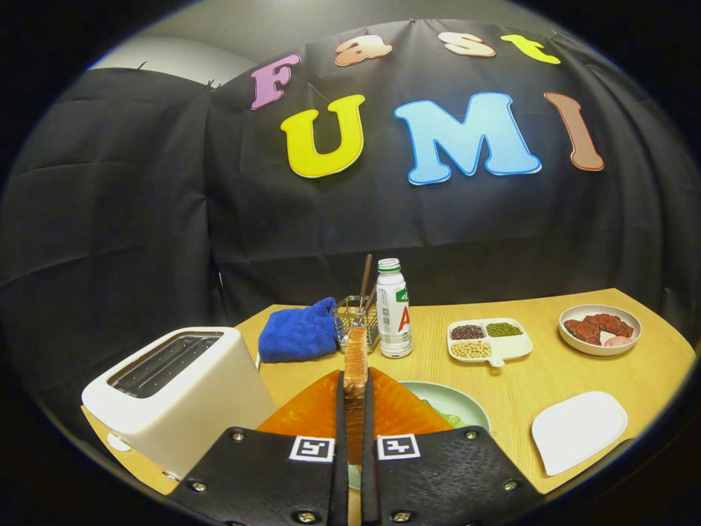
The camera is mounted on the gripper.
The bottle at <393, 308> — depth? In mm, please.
About 410 millimetres.
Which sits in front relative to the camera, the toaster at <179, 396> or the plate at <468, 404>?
The closer one is the toaster.
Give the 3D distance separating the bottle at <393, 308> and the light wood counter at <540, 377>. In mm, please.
Around 290 millimetres, point to point.
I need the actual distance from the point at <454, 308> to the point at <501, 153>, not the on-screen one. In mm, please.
Somewhere around 485 millimetres.
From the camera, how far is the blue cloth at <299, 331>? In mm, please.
Roughly 449 millimetres from the viewpoint.
